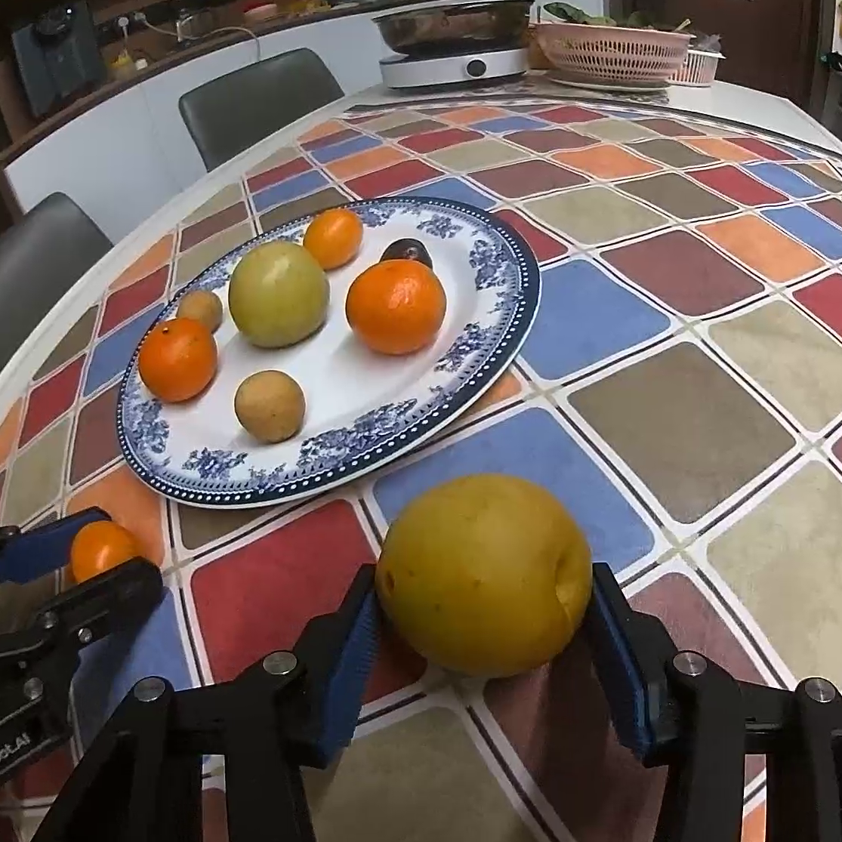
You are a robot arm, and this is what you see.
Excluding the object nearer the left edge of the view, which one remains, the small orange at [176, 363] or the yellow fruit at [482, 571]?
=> the yellow fruit
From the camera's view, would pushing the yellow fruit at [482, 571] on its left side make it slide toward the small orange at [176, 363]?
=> no
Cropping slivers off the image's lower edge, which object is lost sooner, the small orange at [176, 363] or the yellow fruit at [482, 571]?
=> the yellow fruit
